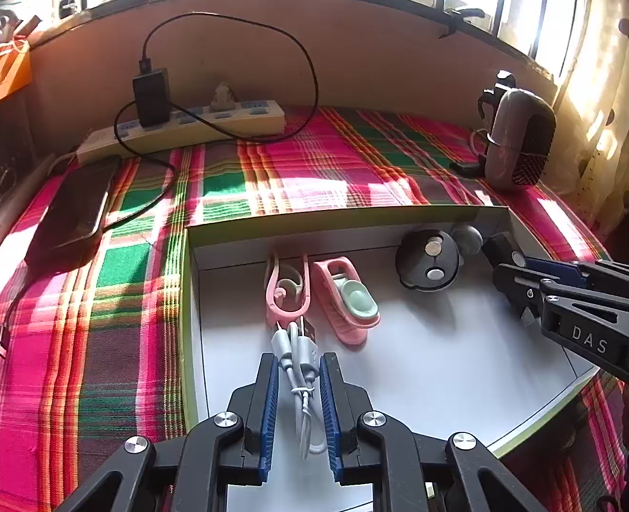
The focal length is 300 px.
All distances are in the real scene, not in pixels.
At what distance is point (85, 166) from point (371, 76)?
1.401ft

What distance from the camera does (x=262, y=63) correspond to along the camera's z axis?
36.3 centimetres

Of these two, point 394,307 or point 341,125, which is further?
point 341,125

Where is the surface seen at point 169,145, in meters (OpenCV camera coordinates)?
(-0.160, -0.129, 0.288)

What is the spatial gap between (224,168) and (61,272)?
0.169 m

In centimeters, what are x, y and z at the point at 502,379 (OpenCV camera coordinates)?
(11.2, 6.8, 13.6)

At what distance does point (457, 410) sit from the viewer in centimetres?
12.3

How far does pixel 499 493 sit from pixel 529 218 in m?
0.329

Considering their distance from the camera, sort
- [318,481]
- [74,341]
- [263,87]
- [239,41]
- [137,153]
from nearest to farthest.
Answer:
1. [318,481]
2. [74,341]
3. [137,153]
4. [239,41]
5. [263,87]

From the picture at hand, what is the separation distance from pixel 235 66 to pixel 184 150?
0.176m

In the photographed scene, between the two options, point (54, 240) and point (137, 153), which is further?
point (137, 153)

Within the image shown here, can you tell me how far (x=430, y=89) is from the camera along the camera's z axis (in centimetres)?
44.1

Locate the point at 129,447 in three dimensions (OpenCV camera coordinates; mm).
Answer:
(-49, 49, 54)

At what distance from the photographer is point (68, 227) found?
171mm

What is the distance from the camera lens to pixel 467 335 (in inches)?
6.12

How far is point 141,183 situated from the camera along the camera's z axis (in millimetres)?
239

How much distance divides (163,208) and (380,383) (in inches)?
7.86

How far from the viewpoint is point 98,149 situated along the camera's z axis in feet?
0.834

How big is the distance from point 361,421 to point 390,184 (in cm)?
23.1

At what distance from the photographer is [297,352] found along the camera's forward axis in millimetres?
118

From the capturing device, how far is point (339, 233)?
0.178m

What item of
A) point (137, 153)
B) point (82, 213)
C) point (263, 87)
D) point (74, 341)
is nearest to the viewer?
point (74, 341)

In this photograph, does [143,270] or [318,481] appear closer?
[318,481]
